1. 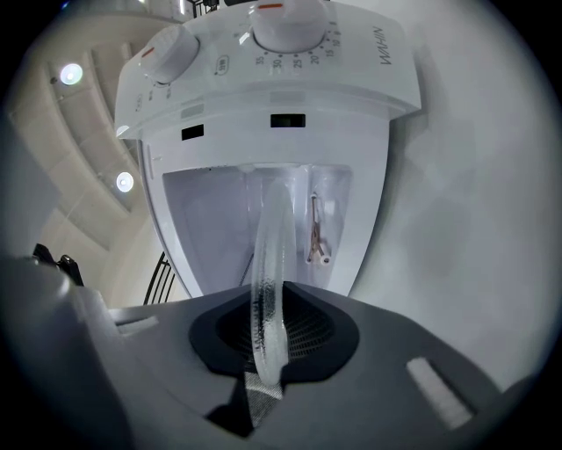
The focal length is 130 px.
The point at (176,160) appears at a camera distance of 9.2 centimeters.
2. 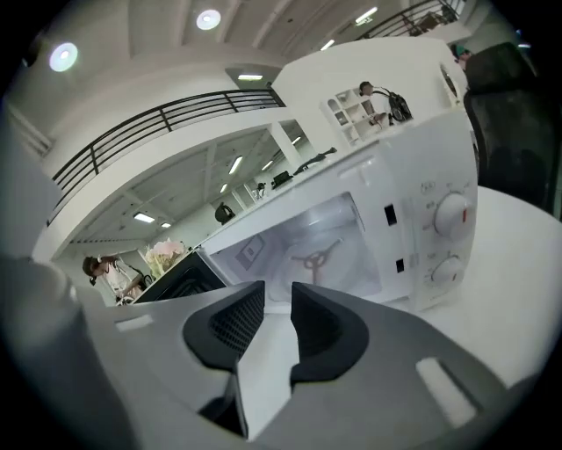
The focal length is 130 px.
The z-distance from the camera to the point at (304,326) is 8.4 centimeters.
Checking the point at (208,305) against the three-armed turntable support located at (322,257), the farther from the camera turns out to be the three-armed turntable support located at (322,257).
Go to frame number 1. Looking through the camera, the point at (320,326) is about 6.4 centimeters away.
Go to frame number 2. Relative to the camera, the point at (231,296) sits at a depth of 7.7 centimeters.
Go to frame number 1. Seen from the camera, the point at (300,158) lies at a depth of 9.0 centimeters.
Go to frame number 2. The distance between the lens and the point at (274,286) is 34.1 centimeters.
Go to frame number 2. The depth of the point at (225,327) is 6.2 centimeters.
